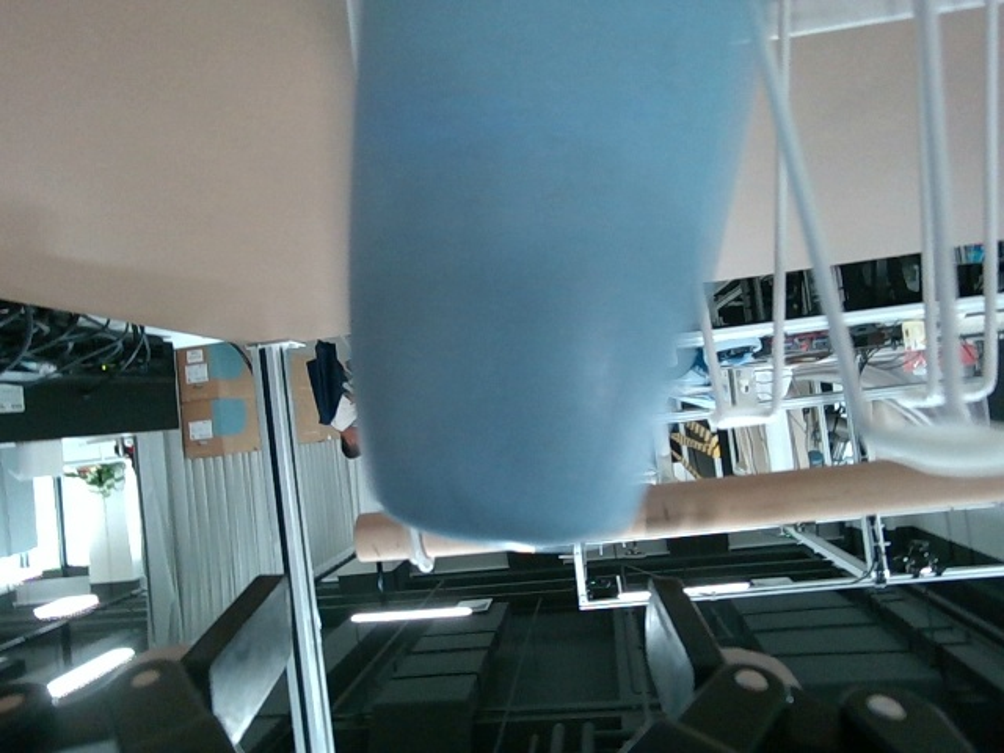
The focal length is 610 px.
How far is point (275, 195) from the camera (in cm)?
35.5
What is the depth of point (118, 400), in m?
0.748
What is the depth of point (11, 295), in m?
0.493
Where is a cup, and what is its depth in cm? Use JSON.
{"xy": [534, 265], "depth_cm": 12.4}
